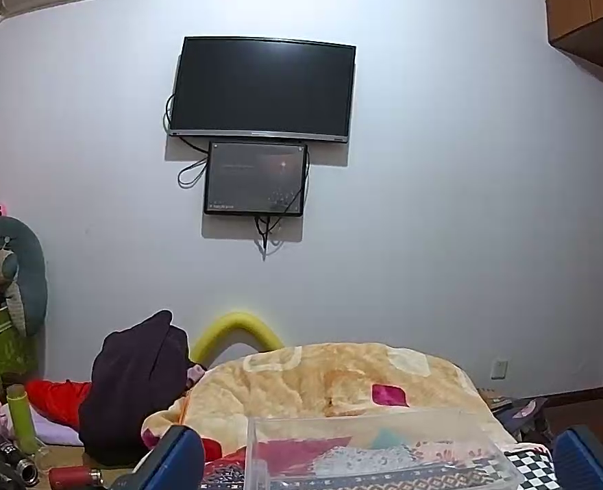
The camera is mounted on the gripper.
Pixel (303, 268) appears at a camera distance of 1.77 m.
Checking pixel (170, 450) against pixel (469, 303), the farther from the camera turns out to be pixel (469, 303).
Pixel (599, 194) lies at roughly 1.91 m from the camera.
